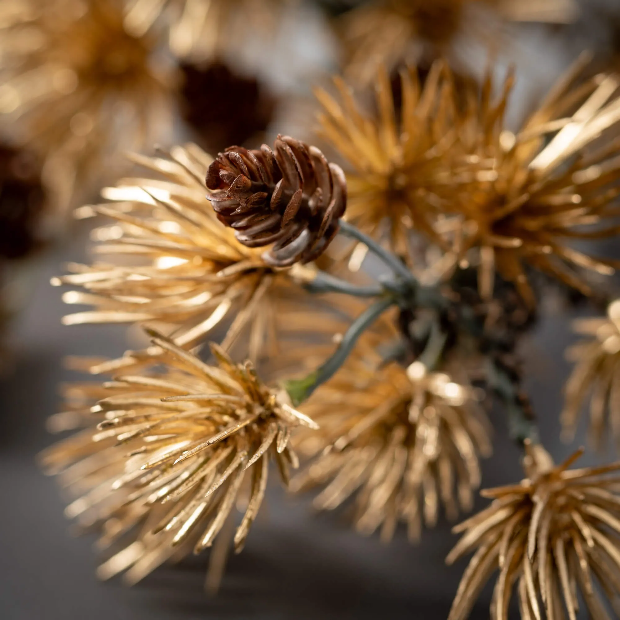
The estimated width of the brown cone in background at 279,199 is 17 millimetres.
